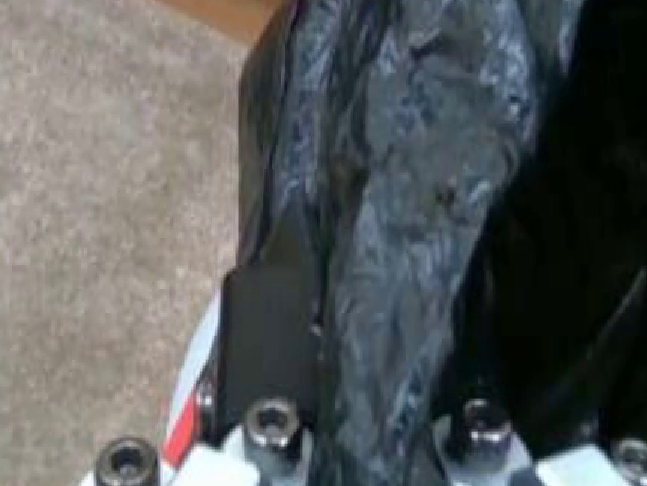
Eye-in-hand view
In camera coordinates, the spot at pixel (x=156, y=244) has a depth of 19.8 inches.
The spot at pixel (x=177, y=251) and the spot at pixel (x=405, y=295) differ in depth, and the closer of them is the spot at pixel (x=405, y=295).
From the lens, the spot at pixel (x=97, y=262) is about 18.9 inches away.
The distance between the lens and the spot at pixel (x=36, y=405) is 16.4 inches.
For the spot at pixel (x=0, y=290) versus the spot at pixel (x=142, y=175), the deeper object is the spot at pixel (x=142, y=175).
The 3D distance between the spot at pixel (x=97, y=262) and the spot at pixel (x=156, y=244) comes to 1.7 inches.
